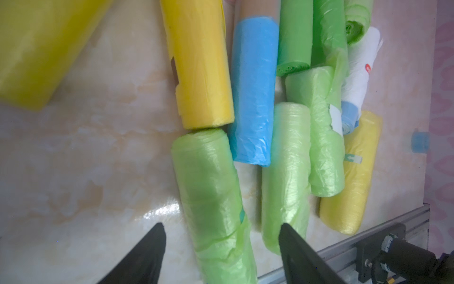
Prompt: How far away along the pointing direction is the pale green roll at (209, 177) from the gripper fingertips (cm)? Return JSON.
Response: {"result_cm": 3.2}

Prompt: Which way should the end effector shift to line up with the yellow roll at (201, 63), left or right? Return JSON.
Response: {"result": "left"}

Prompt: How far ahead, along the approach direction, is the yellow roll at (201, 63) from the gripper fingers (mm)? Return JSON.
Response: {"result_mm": 63}

